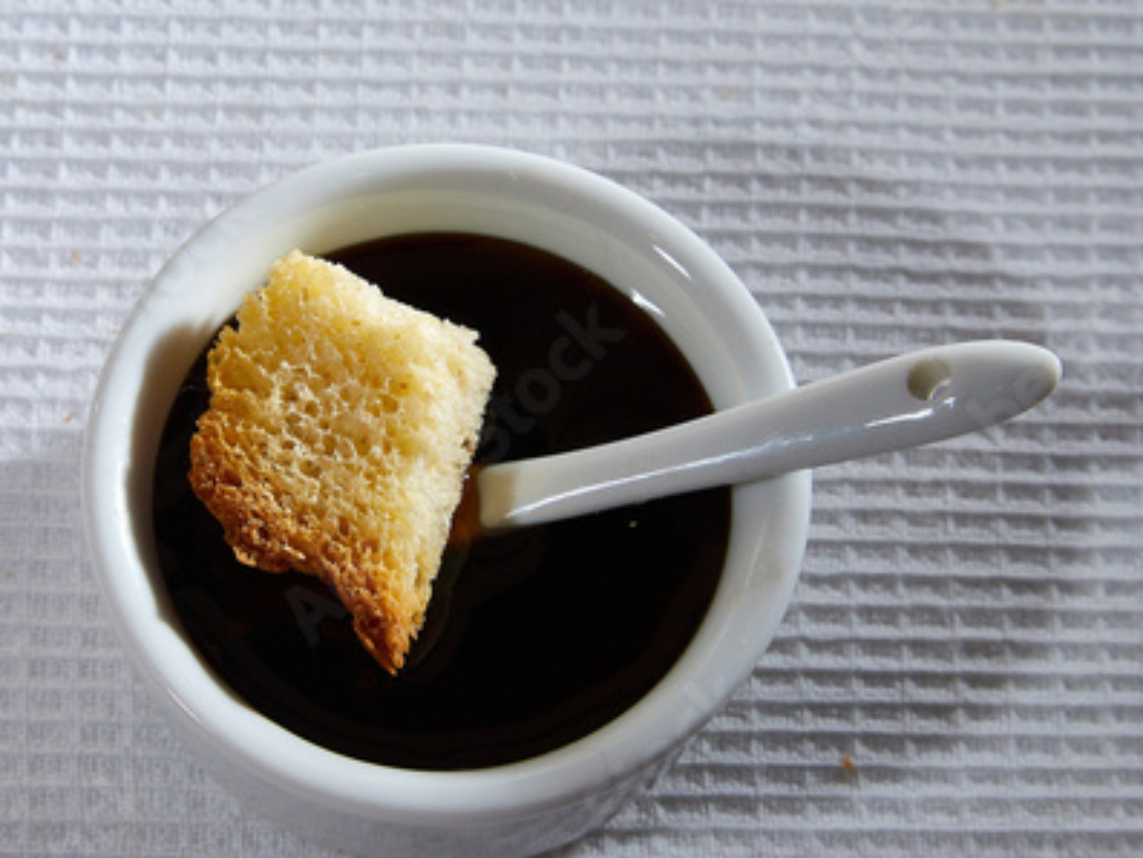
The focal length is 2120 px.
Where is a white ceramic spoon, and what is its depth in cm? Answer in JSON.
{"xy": [781, 433], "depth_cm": 25.4}
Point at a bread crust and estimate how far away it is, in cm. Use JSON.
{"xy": [341, 441], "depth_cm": 26.7}
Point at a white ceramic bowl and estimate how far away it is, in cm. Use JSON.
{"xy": [390, 211], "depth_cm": 27.8}
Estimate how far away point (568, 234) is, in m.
0.278
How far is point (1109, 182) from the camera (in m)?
0.330
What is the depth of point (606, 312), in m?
0.281
